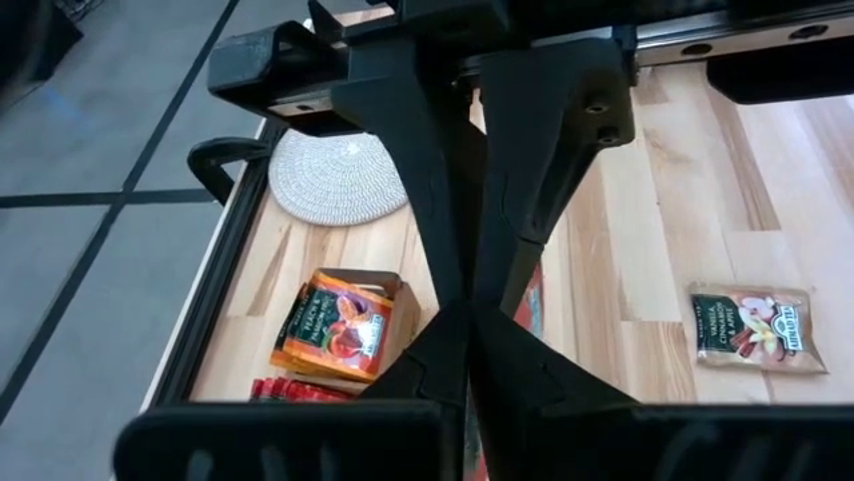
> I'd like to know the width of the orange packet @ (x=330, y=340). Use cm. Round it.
Around 7 centimetres, I'd say.
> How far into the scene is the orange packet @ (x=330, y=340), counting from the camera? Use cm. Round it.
Estimated at 31 centimetres.
